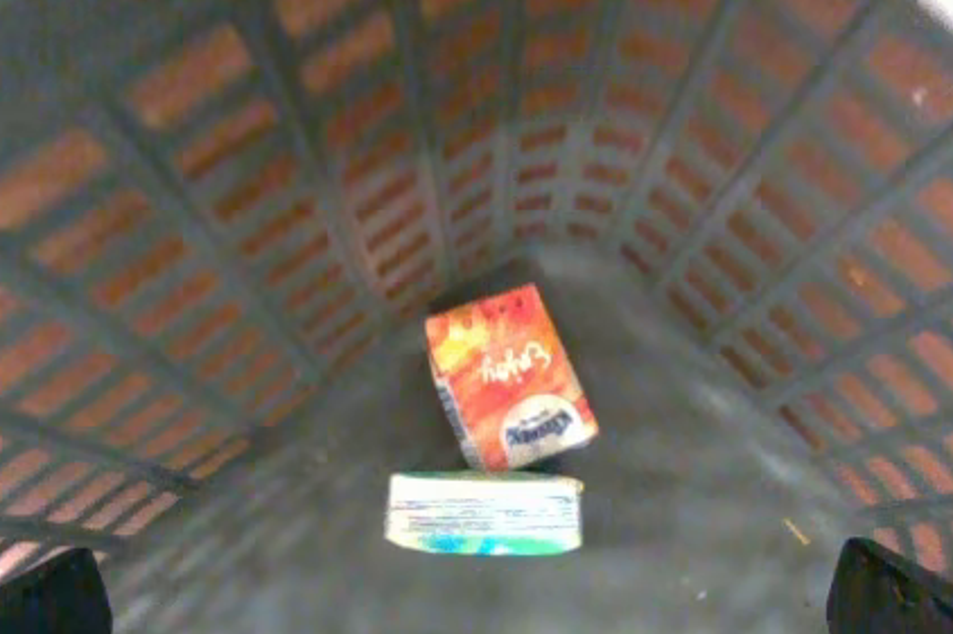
**Question:** Could you tell me the width of the orange carton?
**Answer:** Around 2.3 inches across.

